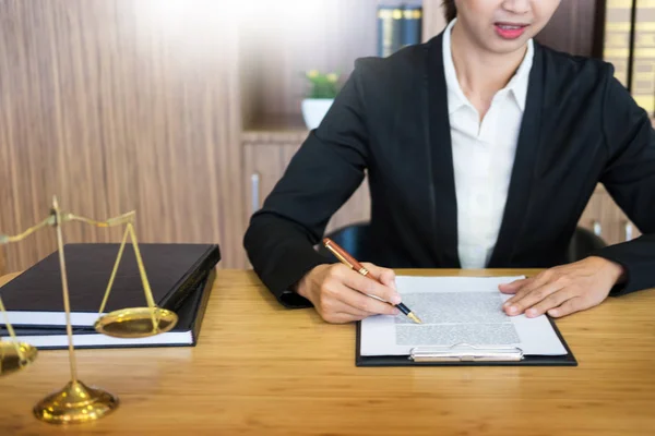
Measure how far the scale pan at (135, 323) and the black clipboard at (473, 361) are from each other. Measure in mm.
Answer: 341 millimeters
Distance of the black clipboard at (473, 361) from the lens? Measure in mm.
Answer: 1192 millimeters
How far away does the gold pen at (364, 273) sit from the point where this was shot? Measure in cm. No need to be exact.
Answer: 132 centimeters
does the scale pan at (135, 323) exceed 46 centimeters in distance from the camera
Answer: Yes
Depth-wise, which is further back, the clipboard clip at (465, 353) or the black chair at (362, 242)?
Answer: The black chair
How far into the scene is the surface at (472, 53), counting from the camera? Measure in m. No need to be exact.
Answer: 1.73 meters
